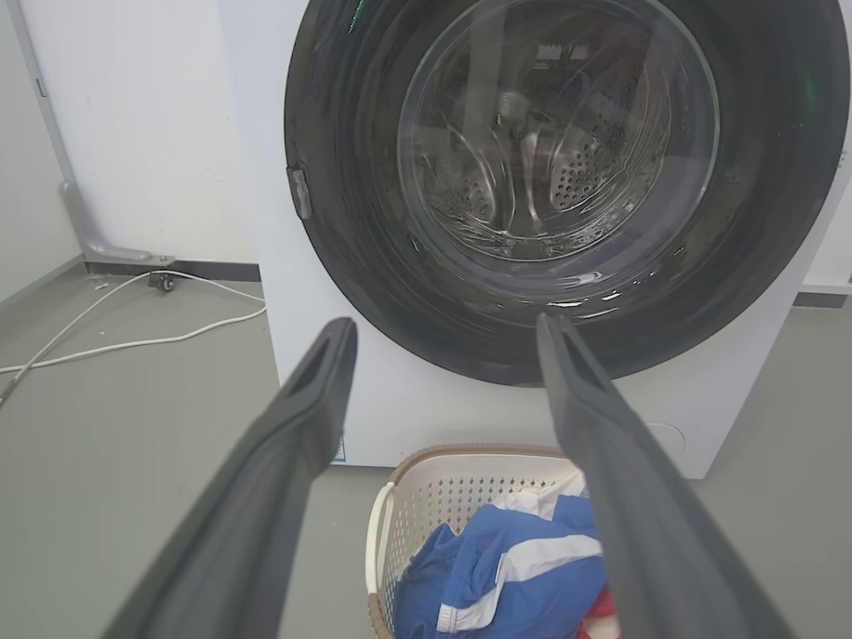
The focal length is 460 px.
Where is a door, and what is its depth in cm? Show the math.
Pixel: (782, 163)
Edge pixels: (287, 180), (832, 180)
Size in pixels = 832 - 287 = 545 px
Real size ≈ 48.7 cm
Depth = focal length · real size / size in pixels = 460 · 48.7 / 545 = 41.1 cm
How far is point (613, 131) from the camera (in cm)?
45.7
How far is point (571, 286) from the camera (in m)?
0.518
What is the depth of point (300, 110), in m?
0.383
